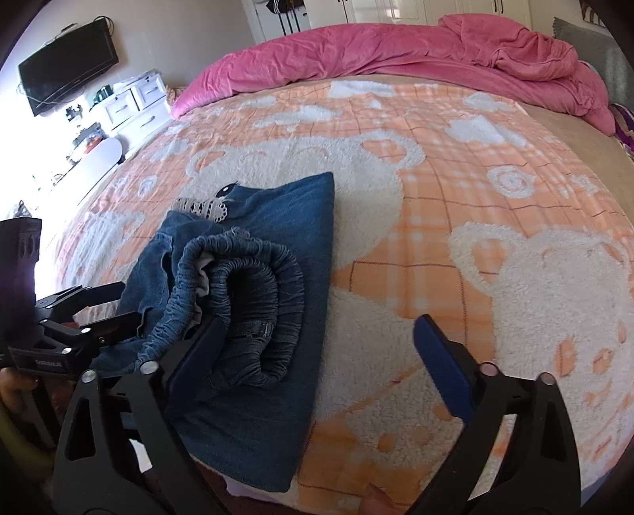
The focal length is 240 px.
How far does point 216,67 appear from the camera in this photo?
707 millimetres

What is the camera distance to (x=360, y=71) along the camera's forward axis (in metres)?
0.60

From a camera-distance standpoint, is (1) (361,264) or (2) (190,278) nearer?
(2) (190,278)

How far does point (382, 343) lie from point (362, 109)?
38.5cm

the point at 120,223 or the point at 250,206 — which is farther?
the point at 120,223

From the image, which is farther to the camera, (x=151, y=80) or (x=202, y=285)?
(x=151, y=80)

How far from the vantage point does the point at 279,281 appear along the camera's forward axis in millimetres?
144

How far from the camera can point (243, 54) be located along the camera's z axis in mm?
658

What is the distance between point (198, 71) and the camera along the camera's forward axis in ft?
5.58

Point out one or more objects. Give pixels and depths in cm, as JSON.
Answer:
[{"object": "elastic waistband", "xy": [246, 301], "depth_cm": 13.4}]

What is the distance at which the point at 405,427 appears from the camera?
9.8 centimetres

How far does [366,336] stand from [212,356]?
8.7cm

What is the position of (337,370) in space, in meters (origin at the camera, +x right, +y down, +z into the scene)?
(0.012, 0.067, 0.127)

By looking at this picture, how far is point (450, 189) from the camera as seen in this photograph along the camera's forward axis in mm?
206

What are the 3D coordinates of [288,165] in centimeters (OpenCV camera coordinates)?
(-3.5, -10.8, 28.9)

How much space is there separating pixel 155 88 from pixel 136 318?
180.1cm

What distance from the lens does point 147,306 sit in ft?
0.50

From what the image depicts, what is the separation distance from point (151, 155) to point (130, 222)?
310mm
